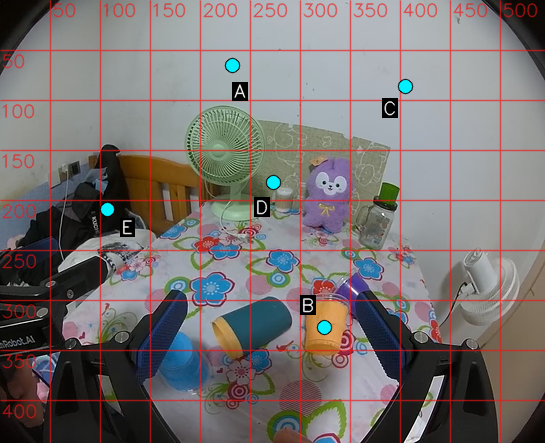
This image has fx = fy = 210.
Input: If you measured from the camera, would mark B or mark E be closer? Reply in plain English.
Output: Looking at mark B and mark E, the camera sits closer to mark B.
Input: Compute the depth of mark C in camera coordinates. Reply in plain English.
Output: The photo places mark C at a depth of 41.6 cm.
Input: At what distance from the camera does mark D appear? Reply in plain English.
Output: Mark D sits 70.5 cm from the camera.
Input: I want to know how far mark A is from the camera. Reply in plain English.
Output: The depth at mark A is 53.1 cm.
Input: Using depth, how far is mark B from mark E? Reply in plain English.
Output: Mark B and mark E sit about 98.4 cm from each other.
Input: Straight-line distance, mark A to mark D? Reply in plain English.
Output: The distance from mark A to mark D is 44.6 cm.
